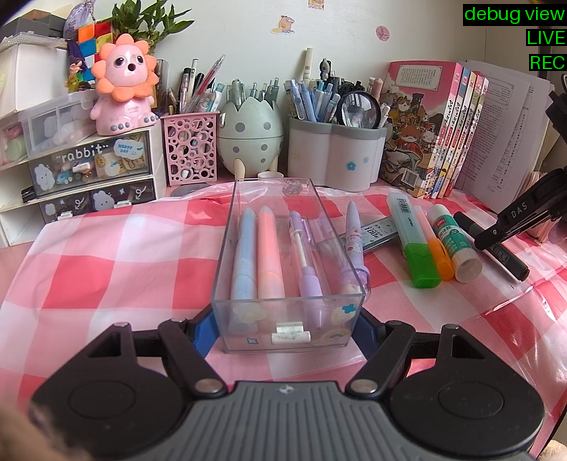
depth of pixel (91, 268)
0.169 m.

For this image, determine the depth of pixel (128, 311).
0.147 m.

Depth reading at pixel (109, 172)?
0.213 m.

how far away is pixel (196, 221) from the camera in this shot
0.248 m.

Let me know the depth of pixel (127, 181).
0.225 m.

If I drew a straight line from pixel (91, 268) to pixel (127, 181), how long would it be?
0.100 m.

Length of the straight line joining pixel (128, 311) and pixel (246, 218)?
0.129 m.

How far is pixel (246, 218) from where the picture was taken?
0.234 m.

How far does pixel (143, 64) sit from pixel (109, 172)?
0.114 m.

